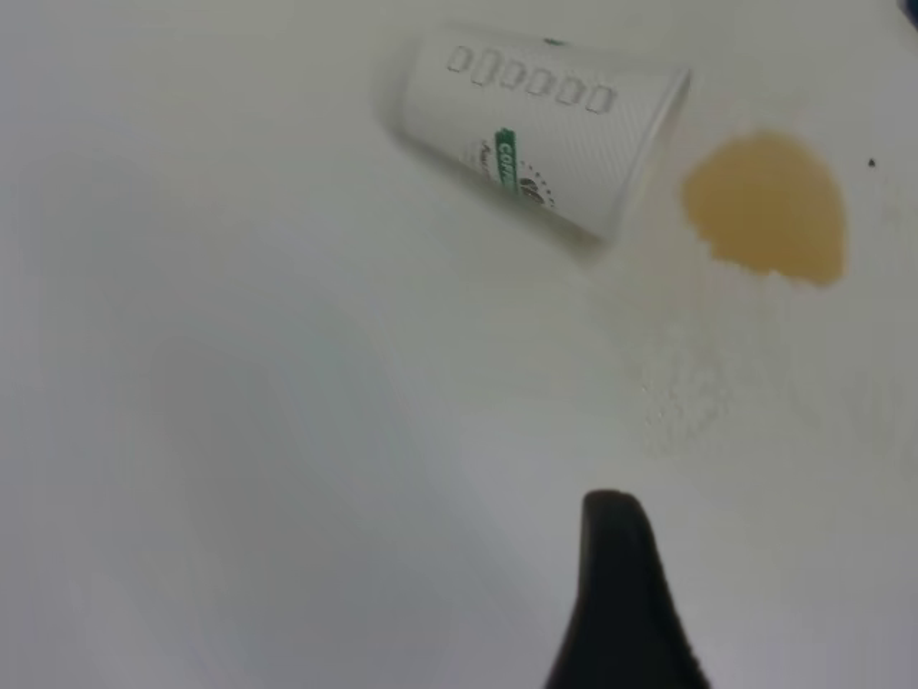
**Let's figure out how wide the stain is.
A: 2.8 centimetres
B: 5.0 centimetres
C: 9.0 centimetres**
C

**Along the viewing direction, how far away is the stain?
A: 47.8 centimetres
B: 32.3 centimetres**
A

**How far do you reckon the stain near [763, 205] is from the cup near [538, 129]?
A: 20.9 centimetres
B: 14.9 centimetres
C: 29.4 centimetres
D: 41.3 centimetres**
B

